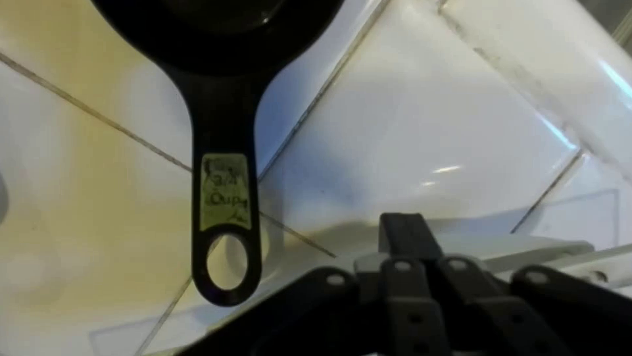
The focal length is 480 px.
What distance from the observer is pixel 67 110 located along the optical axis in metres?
0.174

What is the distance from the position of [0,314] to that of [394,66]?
18.6 centimetres

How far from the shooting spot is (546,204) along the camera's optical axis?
21.8 centimetres

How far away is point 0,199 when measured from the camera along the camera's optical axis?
0.180 metres

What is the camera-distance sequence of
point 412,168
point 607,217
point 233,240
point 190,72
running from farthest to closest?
point 607,217, point 412,168, point 233,240, point 190,72

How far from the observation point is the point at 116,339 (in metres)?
0.205

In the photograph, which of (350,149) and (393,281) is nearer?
(393,281)

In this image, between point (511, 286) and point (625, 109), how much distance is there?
0.133 metres

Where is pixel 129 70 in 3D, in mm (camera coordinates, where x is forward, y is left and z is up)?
(173, 66, 38)

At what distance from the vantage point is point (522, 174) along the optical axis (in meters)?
0.211

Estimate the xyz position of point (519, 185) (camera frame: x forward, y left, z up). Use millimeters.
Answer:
(213, -90, -4)

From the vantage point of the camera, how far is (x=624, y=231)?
230 millimetres

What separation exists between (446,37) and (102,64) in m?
0.127

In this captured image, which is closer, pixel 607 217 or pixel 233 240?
pixel 233 240

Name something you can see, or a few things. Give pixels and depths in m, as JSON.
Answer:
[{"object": "handwritten label", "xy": [225, 191], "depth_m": 0.152}]

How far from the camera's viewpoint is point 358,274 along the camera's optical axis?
0.132m

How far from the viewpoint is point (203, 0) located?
165 mm

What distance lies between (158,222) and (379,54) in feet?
0.356
